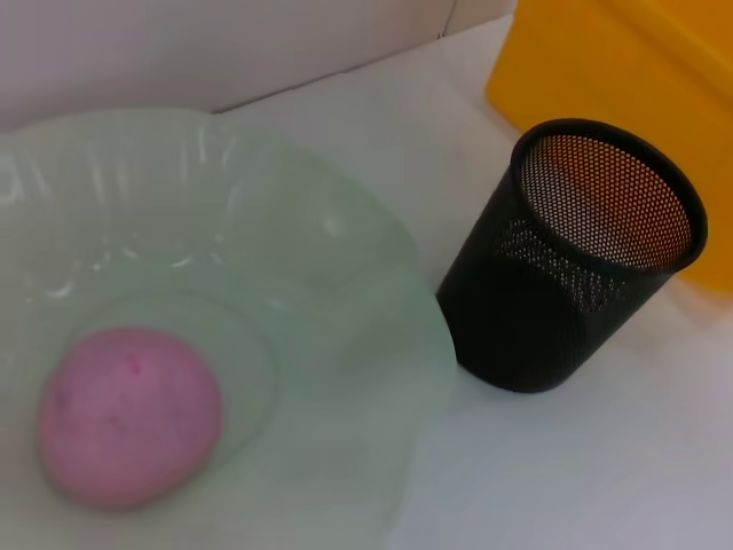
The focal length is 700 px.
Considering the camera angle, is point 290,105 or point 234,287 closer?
point 234,287

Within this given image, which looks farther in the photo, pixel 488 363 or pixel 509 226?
pixel 488 363

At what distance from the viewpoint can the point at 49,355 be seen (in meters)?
0.29

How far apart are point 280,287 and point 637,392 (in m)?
0.19

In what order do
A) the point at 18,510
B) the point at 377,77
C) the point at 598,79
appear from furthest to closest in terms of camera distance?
1. the point at 377,77
2. the point at 598,79
3. the point at 18,510

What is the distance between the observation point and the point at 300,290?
1.118 feet

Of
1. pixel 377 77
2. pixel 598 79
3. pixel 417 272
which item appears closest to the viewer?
pixel 417 272

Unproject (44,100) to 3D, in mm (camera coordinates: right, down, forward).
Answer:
(-152, -86, 341)

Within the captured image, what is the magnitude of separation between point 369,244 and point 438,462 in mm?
103

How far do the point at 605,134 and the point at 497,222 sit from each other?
0.221 feet

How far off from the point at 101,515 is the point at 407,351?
0.14 metres

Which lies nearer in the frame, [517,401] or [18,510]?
[18,510]

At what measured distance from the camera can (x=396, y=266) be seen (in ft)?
1.04

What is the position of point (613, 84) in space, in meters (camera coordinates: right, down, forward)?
(0.138, -0.105, 0.381)

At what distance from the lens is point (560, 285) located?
28.2 centimetres

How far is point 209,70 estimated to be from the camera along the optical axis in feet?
1.28

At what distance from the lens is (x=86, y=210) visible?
0.32 m

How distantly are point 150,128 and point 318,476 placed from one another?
0.17 m

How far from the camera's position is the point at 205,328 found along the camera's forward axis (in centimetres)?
31.9

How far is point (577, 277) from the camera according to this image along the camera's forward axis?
0.903 feet

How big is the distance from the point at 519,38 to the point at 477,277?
0.18 meters

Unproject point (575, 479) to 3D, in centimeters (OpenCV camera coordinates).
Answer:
(9.9, 9.2, 32.2)

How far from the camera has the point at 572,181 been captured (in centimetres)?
32.4
